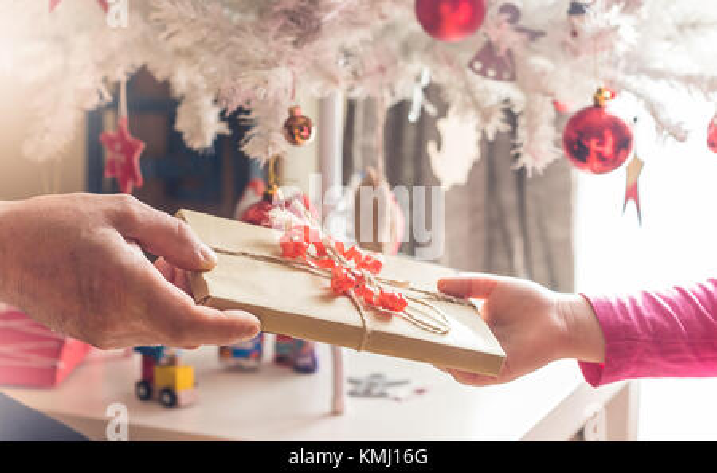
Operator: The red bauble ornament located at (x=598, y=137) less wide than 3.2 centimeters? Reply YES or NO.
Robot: NO
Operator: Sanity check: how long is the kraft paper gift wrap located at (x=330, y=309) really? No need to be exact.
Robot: ~25 centimeters
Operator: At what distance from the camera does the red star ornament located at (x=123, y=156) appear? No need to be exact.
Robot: ~106 centimeters
